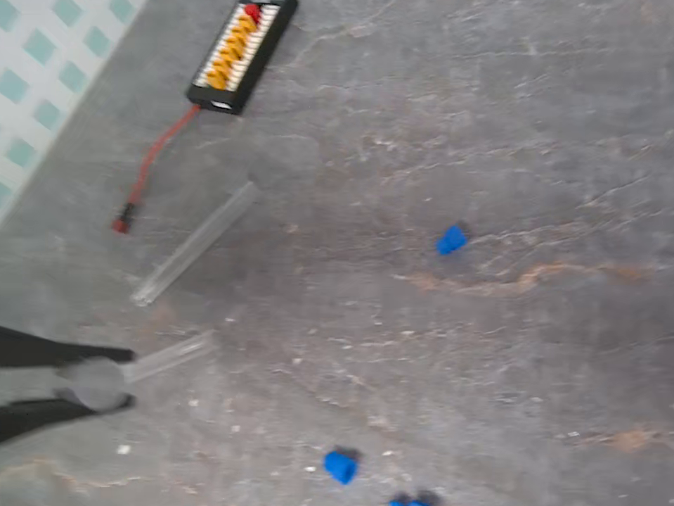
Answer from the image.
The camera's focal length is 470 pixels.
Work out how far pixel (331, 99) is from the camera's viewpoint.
Around 18.7 inches.
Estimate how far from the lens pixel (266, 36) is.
Around 20.7 inches.
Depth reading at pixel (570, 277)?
Around 12.3 inches.
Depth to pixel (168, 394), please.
Around 15.8 inches.
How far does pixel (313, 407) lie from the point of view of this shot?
Around 13.5 inches.
